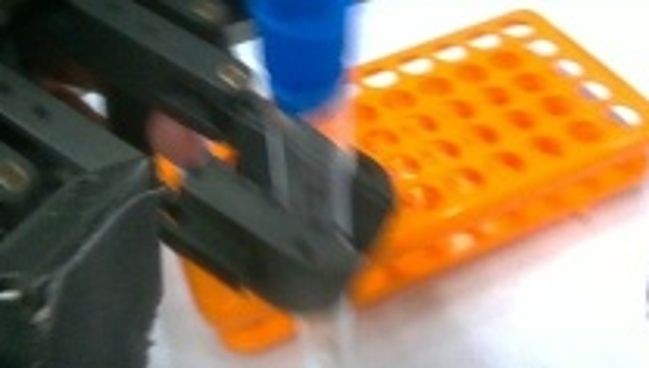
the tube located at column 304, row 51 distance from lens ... 15 cm
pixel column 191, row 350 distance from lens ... 33 cm
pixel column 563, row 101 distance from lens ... 35 cm
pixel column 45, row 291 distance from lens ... 7 cm
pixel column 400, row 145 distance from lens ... 34 cm
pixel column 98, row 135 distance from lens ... 14 cm
